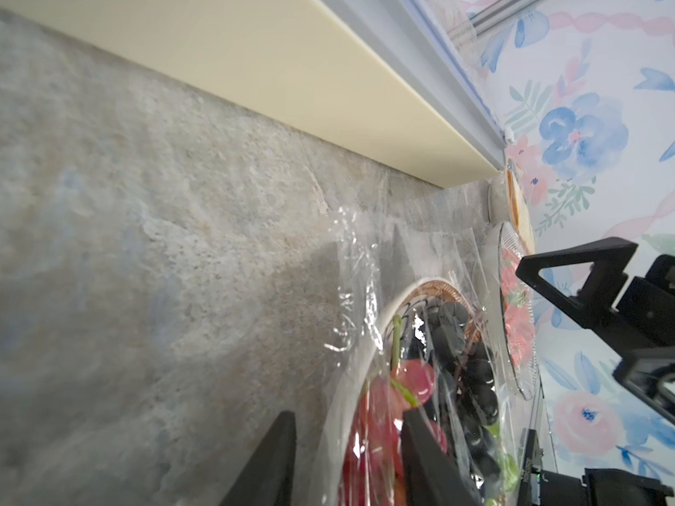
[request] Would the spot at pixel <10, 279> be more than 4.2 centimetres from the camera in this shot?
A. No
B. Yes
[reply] B. Yes
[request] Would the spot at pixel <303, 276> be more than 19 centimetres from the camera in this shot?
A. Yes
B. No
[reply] B. No
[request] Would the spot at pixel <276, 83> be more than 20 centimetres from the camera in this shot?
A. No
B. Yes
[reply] A. No
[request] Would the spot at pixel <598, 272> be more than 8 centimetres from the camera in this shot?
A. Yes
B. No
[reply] A. Yes
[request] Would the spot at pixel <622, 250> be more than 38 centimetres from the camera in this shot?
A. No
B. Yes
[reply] A. No
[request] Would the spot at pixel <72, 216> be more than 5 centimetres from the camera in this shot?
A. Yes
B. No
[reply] A. Yes
